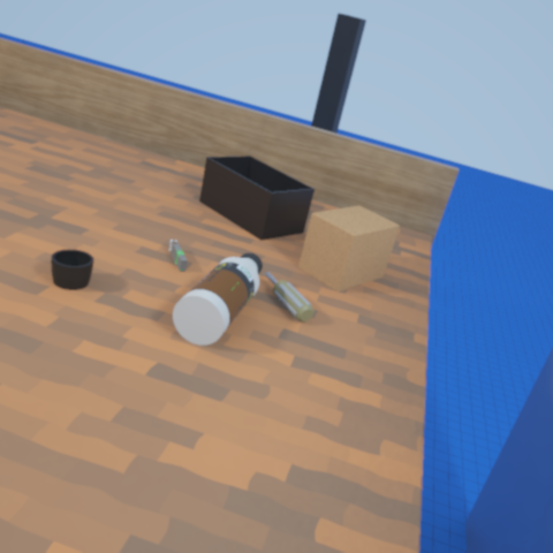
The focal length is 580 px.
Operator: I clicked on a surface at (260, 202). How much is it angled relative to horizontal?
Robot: 90 degrees.
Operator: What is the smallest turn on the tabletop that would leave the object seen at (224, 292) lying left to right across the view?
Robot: 73 degrees.
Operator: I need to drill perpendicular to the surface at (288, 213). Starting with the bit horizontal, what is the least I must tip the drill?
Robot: 0 degrees.
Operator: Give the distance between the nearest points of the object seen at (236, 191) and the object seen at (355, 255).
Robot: 8.3 centimetres.
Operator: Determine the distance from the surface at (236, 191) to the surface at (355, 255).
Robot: 22.5 centimetres.
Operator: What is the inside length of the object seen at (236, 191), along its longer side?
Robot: 14.4 centimetres.
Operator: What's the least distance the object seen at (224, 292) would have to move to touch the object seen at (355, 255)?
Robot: 9.2 centimetres.
